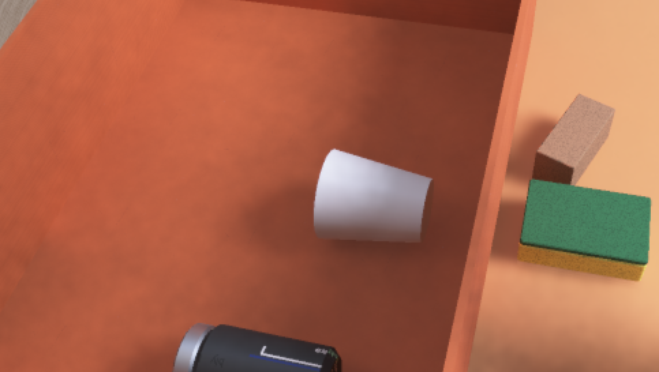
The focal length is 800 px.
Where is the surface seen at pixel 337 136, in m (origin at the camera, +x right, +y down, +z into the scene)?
(0.008, -0.048, 0.783)

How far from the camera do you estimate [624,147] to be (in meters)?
0.74

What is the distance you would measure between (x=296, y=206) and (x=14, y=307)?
0.26 metres

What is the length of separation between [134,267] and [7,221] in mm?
110

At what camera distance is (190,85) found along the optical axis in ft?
2.78

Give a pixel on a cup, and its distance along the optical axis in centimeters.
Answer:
[370,200], 65.1 centimeters

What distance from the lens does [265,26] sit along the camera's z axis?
89.1cm

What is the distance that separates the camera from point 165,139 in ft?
2.64

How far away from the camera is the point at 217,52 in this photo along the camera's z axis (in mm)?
873

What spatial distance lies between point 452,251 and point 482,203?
0.18 metres

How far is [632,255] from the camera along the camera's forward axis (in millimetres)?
636

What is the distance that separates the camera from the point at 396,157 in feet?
2.50

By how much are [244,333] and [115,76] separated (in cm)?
34.0

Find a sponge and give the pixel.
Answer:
[586, 229]

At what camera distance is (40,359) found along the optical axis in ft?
2.20

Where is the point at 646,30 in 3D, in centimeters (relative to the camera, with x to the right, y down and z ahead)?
(33.7, -16.5, 83.4)

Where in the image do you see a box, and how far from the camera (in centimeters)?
(573, 142), 70.1 centimeters
